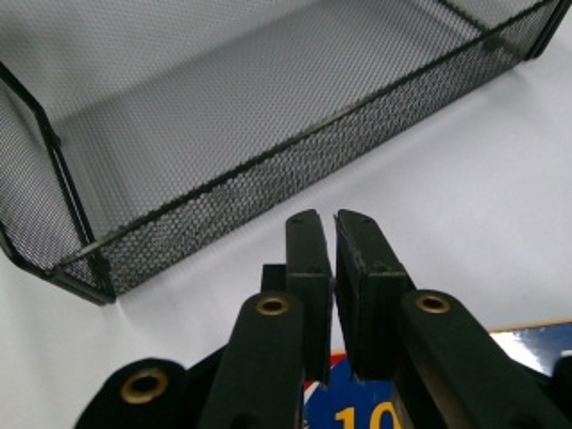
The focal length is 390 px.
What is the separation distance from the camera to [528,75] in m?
0.255

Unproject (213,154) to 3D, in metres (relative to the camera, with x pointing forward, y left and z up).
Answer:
(0.254, 0.047, 0.039)

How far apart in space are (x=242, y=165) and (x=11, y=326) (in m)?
0.158

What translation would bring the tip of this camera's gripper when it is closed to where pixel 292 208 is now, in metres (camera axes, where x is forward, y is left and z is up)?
(0.114, 0.007, 0.010)

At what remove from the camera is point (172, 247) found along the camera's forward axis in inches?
7.61

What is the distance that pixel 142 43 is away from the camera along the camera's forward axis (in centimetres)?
32.0

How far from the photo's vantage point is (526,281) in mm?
193

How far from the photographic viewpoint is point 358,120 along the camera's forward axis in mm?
192

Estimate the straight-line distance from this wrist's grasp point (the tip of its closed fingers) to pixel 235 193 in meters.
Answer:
0.083

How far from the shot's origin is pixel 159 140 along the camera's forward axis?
0.869 ft

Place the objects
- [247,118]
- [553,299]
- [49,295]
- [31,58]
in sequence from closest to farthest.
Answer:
[553,299] → [49,295] → [247,118] → [31,58]

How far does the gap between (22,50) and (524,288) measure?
40.7 centimetres

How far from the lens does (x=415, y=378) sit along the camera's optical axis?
0.066 m

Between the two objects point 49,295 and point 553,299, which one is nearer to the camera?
point 553,299

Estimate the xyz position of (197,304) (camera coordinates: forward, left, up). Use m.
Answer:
(0.206, 0.046, -0.048)

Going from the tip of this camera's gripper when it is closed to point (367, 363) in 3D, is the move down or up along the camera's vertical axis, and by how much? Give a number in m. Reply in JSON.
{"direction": "down", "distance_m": 0.023}

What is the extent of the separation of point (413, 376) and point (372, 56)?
0.263m

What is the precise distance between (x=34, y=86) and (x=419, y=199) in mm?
300

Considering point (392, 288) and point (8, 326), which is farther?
point (8, 326)

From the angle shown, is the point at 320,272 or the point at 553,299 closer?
the point at 320,272

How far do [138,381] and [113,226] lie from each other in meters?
0.198

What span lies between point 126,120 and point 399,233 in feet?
0.665

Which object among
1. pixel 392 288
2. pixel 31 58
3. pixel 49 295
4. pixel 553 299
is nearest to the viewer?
pixel 392 288

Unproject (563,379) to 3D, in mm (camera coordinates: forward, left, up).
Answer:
(54, -40, -24)

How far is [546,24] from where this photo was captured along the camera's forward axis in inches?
8.84

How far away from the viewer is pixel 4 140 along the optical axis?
27.9 centimetres

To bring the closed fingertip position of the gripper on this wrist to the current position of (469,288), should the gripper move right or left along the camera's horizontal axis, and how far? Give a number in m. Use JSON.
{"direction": "right", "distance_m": 0.081}
